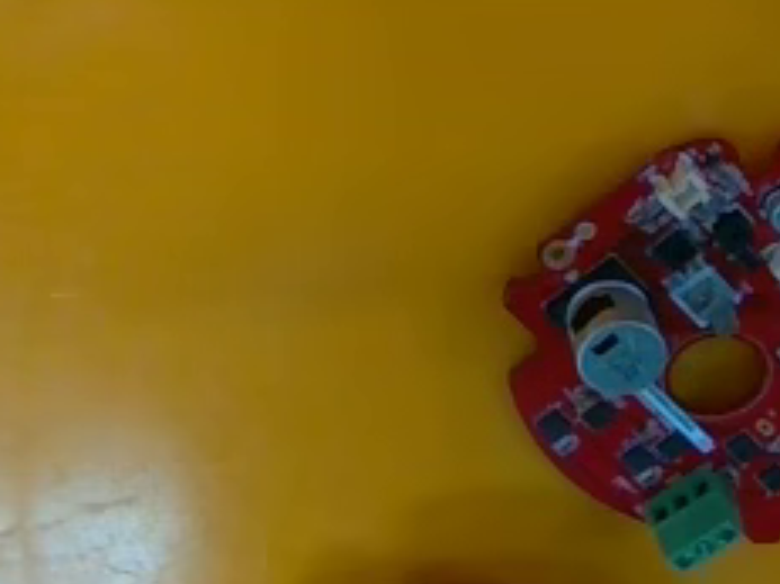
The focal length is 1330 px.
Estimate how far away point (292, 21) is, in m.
0.236
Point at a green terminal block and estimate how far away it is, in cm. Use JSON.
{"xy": [700, 518], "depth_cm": 26.3}
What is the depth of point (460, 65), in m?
0.240
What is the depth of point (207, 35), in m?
0.235
